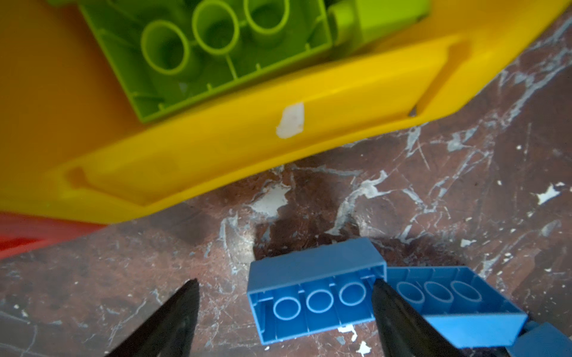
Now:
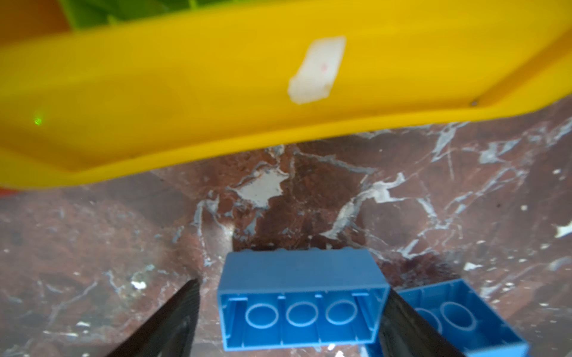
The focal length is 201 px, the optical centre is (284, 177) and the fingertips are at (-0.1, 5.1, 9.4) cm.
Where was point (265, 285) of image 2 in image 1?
[284, 280]
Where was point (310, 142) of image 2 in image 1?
[303, 158]
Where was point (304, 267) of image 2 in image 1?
[314, 260]
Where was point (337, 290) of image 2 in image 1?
[343, 273]
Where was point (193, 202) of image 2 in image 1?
[218, 221]
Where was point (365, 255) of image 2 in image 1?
[364, 242]
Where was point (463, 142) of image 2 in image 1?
[429, 137]
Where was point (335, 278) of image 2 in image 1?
[340, 263]
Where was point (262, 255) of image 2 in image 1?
[278, 258]
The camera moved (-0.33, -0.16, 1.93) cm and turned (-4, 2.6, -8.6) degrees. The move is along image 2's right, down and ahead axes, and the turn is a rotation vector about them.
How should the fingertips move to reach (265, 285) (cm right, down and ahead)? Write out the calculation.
Same point in image 1: (284, 280)
Lens distortion: small
Without the rotation = (284, 280) rotated by (4, -2.6, 8.6) degrees = (261, 261)
Shift in y = 261 − 285 = -24 px
Pixels from centre = 261 − 177 = 84 px
Depth = (focal length × move down − pixels from centre × move ahead) / shift = (201 × (-0.16) − 84 × 1.93) / (-24) = (-32.16 − 162.12) / (-24) = -194.28 / (-24) = 8.1 cm
Right of the camera ≈ -0.8 cm
Down from the camera ≈ 4.0 cm
Offset = (right, down, depth) − fingertips = (-0.8, 4.0, 8.1) − (-0.1, 5.1, 9.4) = (-0.7, -1.1, -1.3) cm
Between the fingers? maybe
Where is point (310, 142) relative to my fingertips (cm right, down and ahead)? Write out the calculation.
Same point in image 1: (303, 158)
Lens distortion: small, but non-square pixels can throw off triangulation
Depth ≈ 7.8 cm
Right of the camera = (x − centre x) × depth / focal length = (310 − 284) × 7.8 / 201 = 1.0 cm
Down from the camera = (y − centre y) × depth / focal length = (142 − 177) × 7.8 / 201 = -1.4 cm
Offset = (right, down, depth) − fingertips = (1.0, -1.4, 7.8) − (-0.1, 5.1, 9.4) = (1.1, -6.5, -1.6) cm
Between the fingers? no
